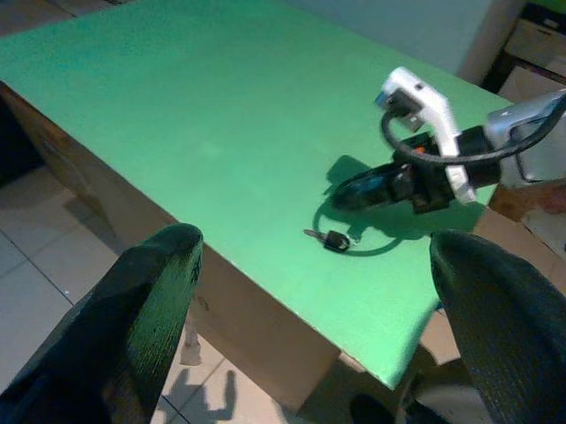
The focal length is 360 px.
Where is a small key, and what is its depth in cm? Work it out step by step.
Position in the image: (337, 242)
Endpoints: (304, 231), (349, 246)
Size in pixels = sqrt((349 - 304)**2 + (246 - 231)**2) = 47 px
Real size ~ 4.3 cm
Depth = focal length * real size / size in pixels = 360 * 4.3 / 47 = 32.9 cm
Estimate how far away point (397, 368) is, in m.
0.27
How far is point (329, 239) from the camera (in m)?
0.33
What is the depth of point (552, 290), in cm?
6.8
